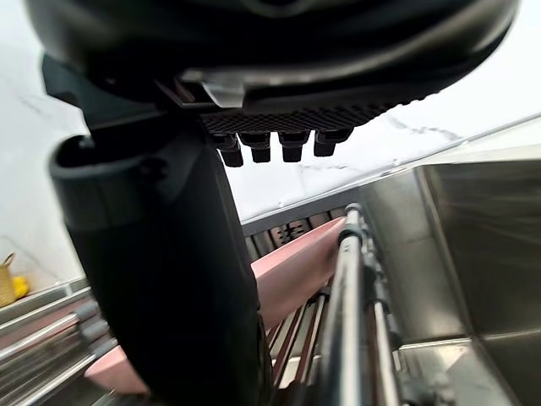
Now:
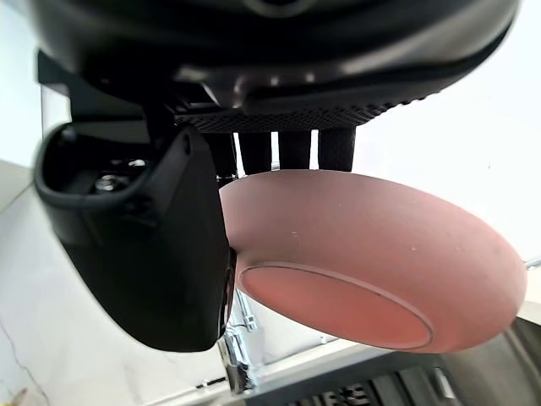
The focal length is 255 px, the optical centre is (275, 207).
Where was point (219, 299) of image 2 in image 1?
on the gripper
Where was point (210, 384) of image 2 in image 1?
hidden
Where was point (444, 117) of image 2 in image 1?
out of view
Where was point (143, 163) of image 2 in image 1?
moved
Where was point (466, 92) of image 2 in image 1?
out of view
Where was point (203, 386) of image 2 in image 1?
hidden
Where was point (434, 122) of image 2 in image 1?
out of view
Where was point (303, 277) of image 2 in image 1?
hidden
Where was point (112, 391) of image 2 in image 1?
hidden
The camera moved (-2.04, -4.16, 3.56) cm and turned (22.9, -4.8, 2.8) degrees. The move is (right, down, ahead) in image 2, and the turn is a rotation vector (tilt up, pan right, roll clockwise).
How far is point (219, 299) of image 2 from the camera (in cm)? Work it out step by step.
Same point in image 1: it moves with the camera, so can't triangulate
Depth ≈ 7.0 cm
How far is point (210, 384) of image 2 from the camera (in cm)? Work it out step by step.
Same point in image 1: hidden, so can't triangulate
Depth ≈ 45.9 cm
